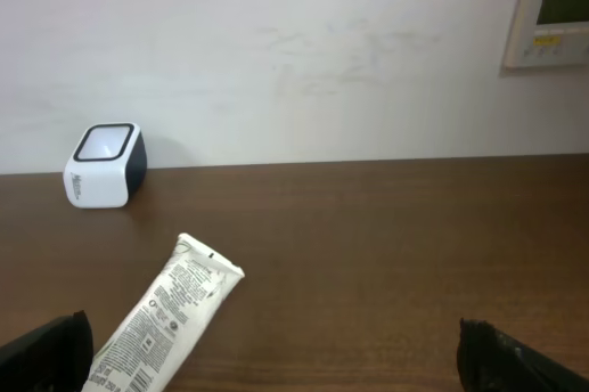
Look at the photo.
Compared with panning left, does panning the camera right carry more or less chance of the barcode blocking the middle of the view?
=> less
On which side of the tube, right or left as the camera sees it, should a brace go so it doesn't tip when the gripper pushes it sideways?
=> left
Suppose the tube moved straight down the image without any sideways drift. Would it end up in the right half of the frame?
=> no
